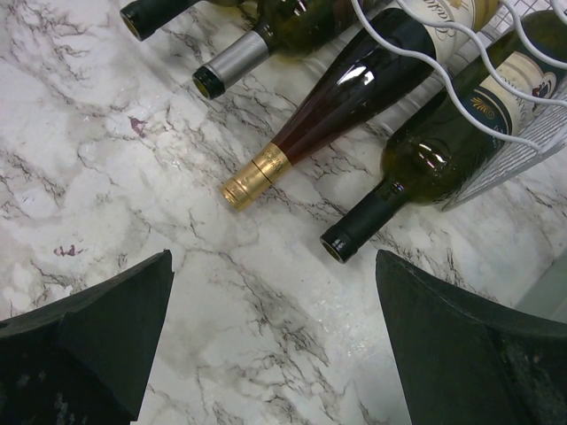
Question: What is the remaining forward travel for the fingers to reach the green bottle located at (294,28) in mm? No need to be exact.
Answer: ~243 millimeters

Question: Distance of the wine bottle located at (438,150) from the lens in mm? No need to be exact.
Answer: ~275 millimeters

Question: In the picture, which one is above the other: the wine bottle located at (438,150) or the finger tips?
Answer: the wine bottle located at (438,150)

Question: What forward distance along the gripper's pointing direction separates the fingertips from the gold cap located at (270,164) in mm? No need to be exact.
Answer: ~144 millimeters

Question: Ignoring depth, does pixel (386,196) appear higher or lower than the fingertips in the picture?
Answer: higher

